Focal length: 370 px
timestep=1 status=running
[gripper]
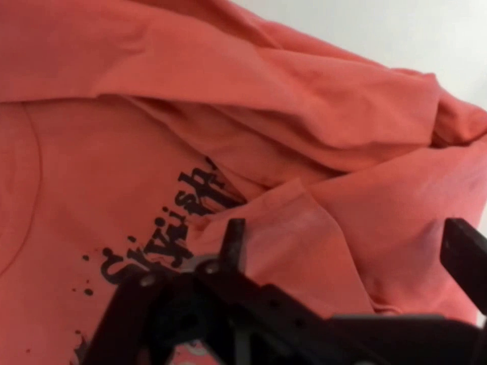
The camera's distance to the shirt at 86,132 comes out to 197 mm.
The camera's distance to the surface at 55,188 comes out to 201 mm.
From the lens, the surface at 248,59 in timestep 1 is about 159 mm away.
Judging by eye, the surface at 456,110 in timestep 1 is 154 mm from the camera.
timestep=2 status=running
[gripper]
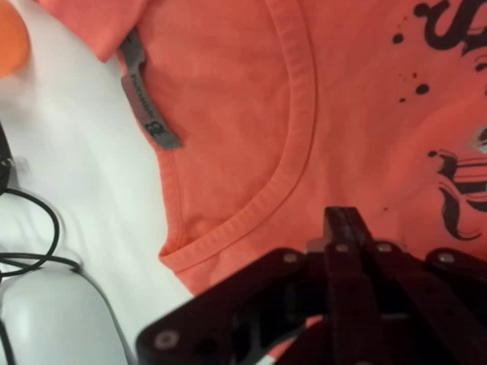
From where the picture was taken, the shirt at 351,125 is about 177 mm away.
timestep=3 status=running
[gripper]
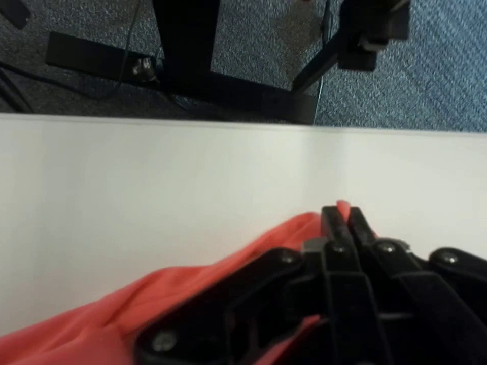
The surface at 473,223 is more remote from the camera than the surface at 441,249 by 93 mm.
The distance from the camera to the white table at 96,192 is 191 mm.
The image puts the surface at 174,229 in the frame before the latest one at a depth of 233 mm.
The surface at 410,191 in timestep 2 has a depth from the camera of 178 mm.
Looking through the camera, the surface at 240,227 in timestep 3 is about 198 mm away.
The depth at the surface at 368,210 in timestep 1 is 157 mm.
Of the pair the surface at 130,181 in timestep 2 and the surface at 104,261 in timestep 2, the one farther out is the surface at 104,261 in timestep 2.
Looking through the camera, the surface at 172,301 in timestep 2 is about 286 mm away.
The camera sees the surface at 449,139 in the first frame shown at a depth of 160 mm.
